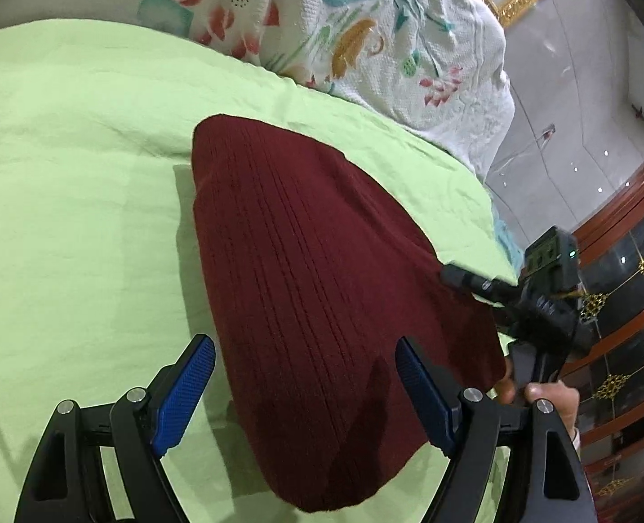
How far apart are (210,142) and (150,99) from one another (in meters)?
0.099

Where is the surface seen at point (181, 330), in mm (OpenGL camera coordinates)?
(-84, -42, -148)

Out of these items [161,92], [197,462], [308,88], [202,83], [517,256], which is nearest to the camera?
[197,462]

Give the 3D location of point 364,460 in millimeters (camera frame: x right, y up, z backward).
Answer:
(22, -94, -107)

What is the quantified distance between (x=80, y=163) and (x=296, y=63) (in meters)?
0.321

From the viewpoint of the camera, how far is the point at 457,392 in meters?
0.075

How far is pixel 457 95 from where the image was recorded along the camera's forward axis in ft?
1.652

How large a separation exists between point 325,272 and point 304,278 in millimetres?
12

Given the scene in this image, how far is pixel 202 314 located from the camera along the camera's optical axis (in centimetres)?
16.2

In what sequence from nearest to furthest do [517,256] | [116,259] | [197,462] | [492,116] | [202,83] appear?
[197,462], [116,259], [202,83], [492,116], [517,256]

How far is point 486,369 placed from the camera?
0.173 m

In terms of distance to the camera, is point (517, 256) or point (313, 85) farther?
point (517, 256)

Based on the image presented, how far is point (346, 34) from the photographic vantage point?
1.041ft

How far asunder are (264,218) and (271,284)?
38 millimetres

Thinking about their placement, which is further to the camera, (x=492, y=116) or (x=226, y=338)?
(x=492, y=116)

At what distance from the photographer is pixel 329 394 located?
11.5 cm

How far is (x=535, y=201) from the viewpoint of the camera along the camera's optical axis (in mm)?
1401

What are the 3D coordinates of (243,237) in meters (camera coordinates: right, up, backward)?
(-0.041, 0.013, -0.142)

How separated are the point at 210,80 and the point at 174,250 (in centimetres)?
20.7

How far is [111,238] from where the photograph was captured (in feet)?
0.455

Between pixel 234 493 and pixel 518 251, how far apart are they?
1.891 metres

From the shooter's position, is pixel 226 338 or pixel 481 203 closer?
pixel 226 338

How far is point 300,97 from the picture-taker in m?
0.331
